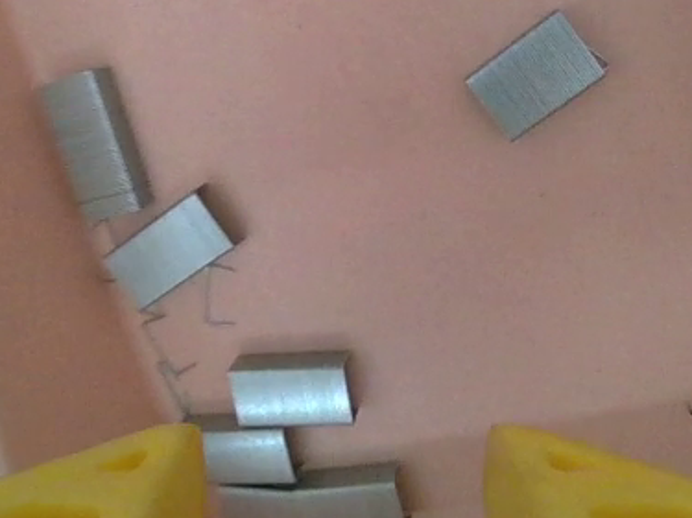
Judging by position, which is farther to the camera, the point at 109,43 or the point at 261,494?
the point at 261,494

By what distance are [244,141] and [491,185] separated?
0.044 m

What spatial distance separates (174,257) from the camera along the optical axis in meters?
0.133

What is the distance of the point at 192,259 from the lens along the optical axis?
13.2 centimetres

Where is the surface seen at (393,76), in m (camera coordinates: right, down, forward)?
(0.008, -0.031, 0.118)

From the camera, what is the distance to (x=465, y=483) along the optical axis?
0.473 ft

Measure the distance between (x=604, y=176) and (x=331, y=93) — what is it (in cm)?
4.7

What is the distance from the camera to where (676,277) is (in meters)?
0.121

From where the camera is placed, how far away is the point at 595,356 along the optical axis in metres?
0.129

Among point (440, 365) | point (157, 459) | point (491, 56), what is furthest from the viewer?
point (440, 365)

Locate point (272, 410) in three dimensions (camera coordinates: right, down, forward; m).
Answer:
(-0.014, 0.028, 0.139)

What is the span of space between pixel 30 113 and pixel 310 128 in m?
0.052

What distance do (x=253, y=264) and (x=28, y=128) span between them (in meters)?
0.048

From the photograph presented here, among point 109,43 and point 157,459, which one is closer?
point 157,459

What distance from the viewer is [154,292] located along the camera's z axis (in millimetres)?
136

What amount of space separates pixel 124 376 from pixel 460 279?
6.8cm

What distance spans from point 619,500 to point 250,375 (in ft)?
0.258

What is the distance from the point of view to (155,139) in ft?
0.429

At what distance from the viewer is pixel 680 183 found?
115 mm

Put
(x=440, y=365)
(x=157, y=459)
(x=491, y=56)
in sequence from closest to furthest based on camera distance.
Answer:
(x=157, y=459) < (x=491, y=56) < (x=440, y=365)

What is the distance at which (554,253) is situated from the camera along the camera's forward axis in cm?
12.3

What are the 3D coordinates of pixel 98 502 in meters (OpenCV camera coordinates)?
(-0.024, 0.024, 0.072)
